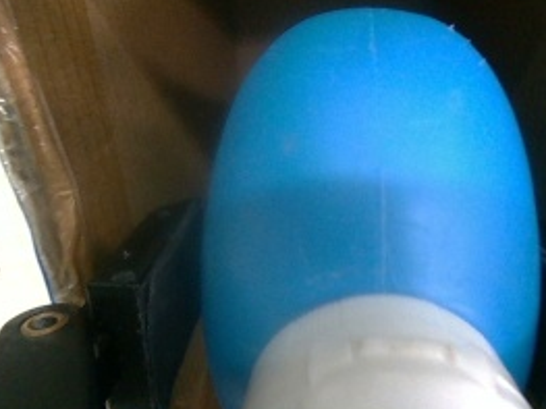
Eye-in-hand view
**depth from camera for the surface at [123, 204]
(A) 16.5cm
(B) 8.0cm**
B

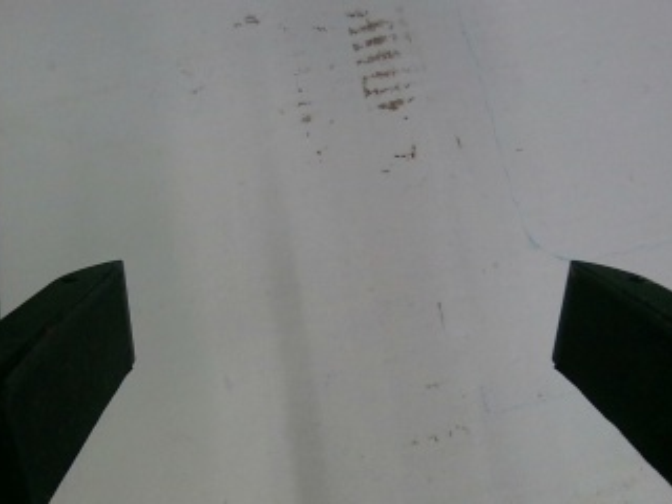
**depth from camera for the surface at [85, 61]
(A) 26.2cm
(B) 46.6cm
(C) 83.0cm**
A

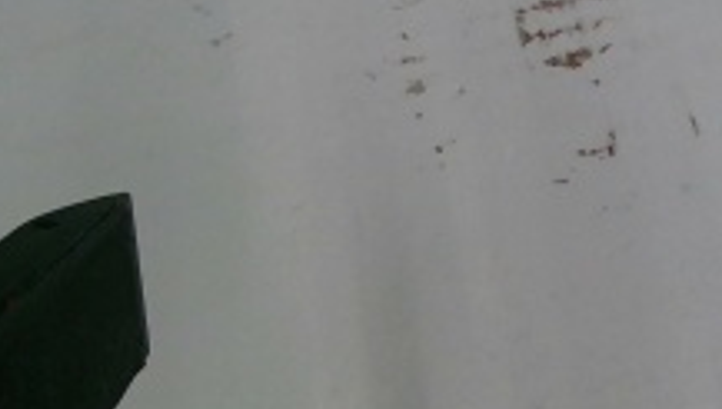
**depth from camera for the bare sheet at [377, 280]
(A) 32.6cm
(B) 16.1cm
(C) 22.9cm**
C

